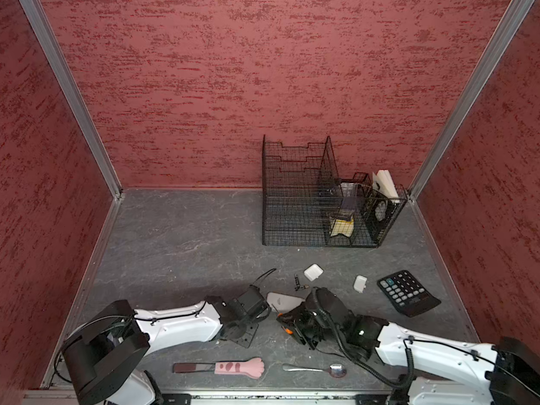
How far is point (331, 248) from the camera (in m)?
1.07
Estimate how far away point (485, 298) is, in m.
0.90
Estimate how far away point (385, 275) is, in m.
1.00
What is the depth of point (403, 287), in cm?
95.2
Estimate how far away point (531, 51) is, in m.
0.76
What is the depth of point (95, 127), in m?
1.05
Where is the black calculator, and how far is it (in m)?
(403, 289), 0.944 m
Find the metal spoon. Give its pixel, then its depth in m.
(336, 369), 0.800 m
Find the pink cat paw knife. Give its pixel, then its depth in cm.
(254, 367), 79.5 cm
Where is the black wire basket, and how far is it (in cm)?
(305, 202), 120.5 cm
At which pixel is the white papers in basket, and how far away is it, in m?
(382, 180), 0.993 m
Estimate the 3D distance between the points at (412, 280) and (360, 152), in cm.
47.7
